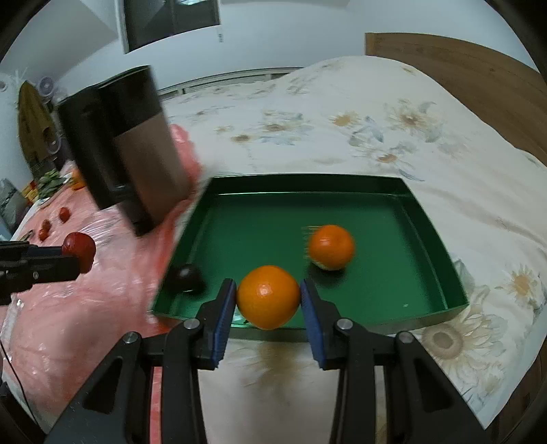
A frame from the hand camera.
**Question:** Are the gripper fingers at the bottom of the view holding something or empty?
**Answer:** Holding an orange fruit

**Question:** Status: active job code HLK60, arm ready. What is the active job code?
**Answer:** The active job code is HLK60.

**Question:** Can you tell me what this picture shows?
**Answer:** A black gripper holds an orange fruit over a green tray on floral fabric, with a dark fruit and another orange one in the tray and a second gripper holding a red fruit at the left.

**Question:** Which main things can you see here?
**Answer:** Green tray, round fruits, floral fabric, pink sheet, black grippers

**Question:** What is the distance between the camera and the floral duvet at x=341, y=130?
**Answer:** Roughly 461 mm

